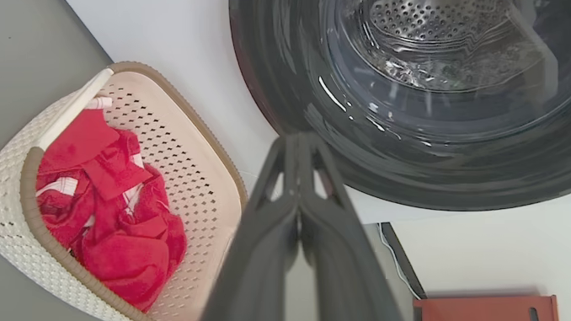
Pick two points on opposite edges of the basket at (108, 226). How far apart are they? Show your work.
Real size ≈ 26.2 cm
Edge pixels: (53, 293), (198, 118)
Apparent size = √((198 - 53)² + (293 - 118)²) = 227 px
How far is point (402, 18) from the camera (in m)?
0.520
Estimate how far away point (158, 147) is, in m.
0.607
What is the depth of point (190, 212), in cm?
64.6
